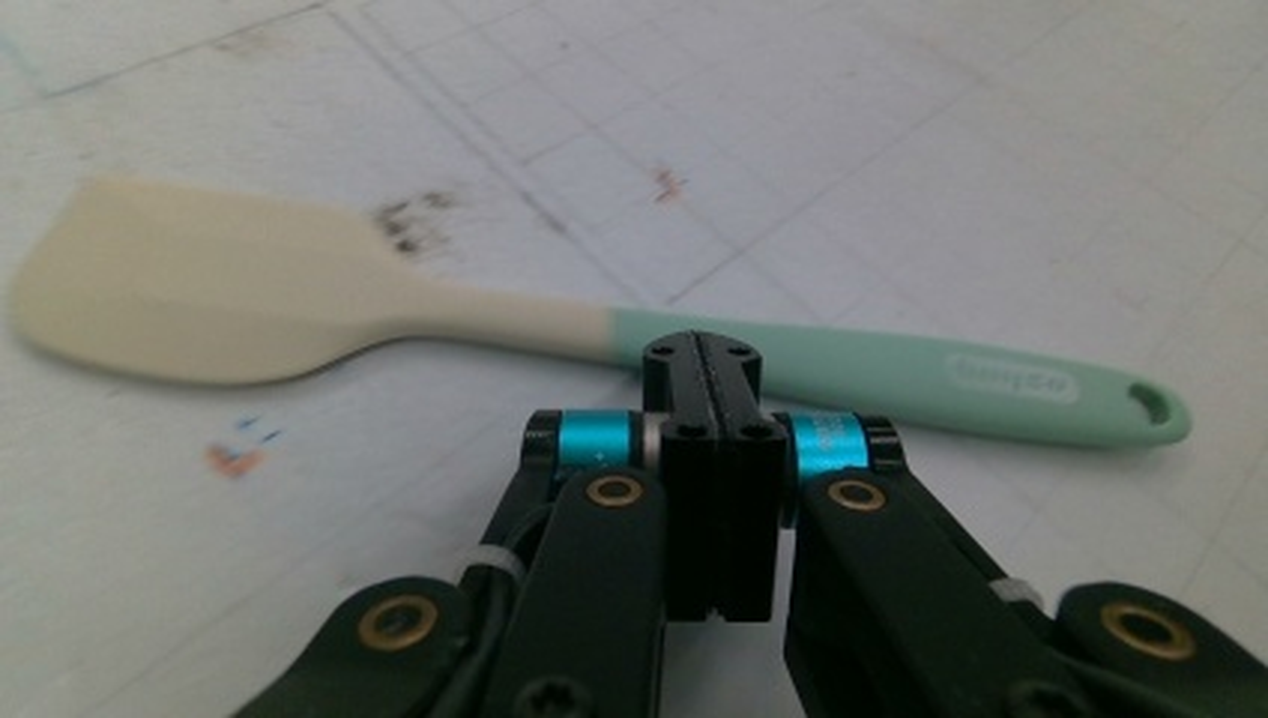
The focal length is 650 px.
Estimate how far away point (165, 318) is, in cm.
11.6
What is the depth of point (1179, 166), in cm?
16.6
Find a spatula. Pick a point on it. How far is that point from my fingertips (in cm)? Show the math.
Where the fingertips would meet: pixel (689, 402), depth: about 11.4 cm
Spatula: pixel (901, 378), depth: about 11.1 cm
Ahead = object depth - fingertip depth = 11.1 - 11.4 = -0.3 cm
Right of the fingertips: about 3.6 cm
Down from the fingertips: about -0.4 cm
Total distance = sqrt(ahead^2 + right^2 + down^2) = sqrt((-0.3)^2 + 3.6^2 + (-0.4)^2) = 3.6 cm
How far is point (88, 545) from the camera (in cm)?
9.5
